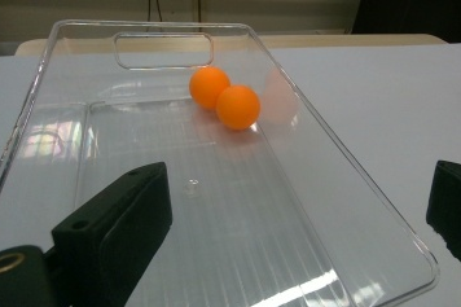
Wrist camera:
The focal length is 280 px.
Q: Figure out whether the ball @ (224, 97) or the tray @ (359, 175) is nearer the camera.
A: The tray
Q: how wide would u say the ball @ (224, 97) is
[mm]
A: 41 millimetres
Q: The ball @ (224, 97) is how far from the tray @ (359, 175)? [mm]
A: 147 millimetres
